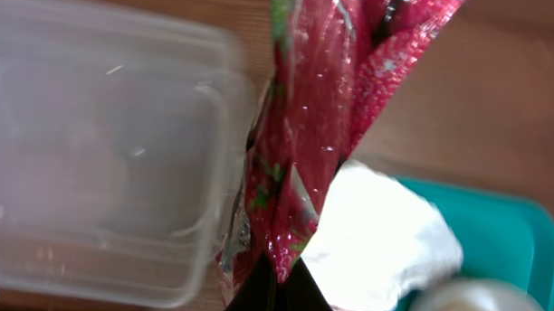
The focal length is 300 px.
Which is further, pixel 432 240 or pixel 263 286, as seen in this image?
pixel 432 240

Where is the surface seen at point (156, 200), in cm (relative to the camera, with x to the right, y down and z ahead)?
(-11.8, 4.4, 28.9)

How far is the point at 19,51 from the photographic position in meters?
0.284

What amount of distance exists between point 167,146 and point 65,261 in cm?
15.1

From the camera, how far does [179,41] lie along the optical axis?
0.294 meters

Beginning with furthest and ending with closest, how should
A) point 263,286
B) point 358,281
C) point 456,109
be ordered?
1. point 456,109
2. point 358,281
3. point 263,286

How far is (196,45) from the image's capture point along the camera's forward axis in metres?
0.294

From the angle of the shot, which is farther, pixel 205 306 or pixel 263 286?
pixel 205 306

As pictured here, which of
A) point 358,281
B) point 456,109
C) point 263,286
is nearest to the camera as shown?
point 263,286

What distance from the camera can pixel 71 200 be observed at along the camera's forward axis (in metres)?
0.287

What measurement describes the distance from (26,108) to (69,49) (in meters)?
0.071

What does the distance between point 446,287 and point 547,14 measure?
29.8 cm

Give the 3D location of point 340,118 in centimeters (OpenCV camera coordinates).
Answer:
(1.6, -0.9, 7.3)

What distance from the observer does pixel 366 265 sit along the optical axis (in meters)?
0.282

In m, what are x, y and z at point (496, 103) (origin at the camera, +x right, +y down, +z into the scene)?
(0.232, -0.055, 0.304)

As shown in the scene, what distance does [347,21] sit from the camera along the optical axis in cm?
7.1

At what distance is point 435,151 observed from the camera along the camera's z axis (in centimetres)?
30.1

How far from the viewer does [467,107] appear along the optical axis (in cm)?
30.3

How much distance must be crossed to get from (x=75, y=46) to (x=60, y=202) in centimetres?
15.2

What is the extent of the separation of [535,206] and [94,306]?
46.1 cm

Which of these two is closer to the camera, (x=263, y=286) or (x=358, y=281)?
(x=263, y=286)

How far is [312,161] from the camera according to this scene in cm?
7.4

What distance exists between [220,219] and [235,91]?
0.416ft
